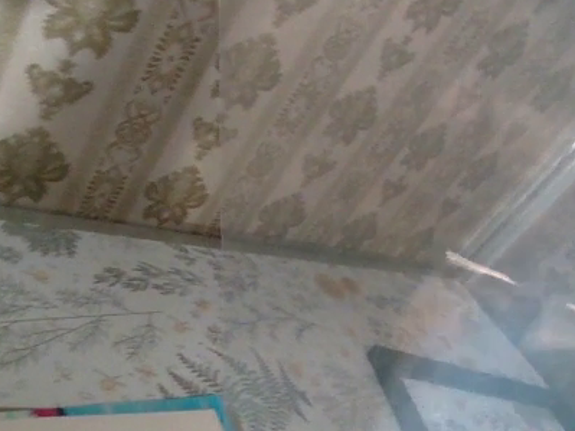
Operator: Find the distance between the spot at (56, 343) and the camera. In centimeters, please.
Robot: 34.8 cm
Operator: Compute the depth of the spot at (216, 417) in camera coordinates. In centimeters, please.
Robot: 37.3 cm
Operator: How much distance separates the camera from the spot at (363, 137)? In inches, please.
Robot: 23.6 in
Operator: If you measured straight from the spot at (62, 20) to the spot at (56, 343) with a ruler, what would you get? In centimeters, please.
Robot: 21.5 cm
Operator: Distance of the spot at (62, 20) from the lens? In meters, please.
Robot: 0.383 m
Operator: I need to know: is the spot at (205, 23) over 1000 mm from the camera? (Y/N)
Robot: N
